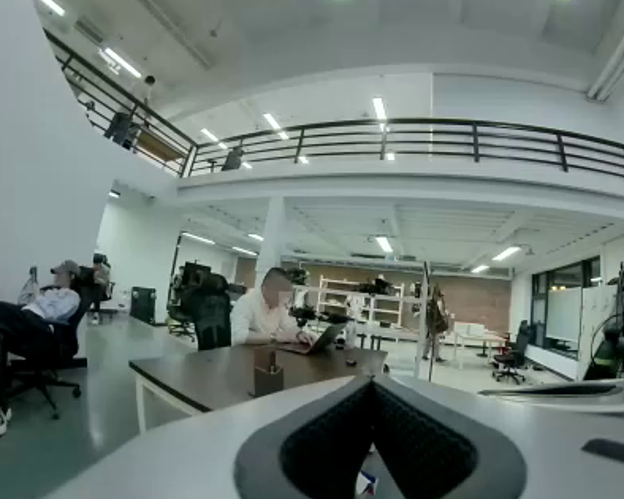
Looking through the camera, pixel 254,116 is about 6.55 m away.
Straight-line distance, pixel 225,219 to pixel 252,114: 3.26 m.
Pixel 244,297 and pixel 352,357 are 0.84 m apart.
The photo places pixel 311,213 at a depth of 4.79 m.
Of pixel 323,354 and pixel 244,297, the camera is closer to pixel 323,354.
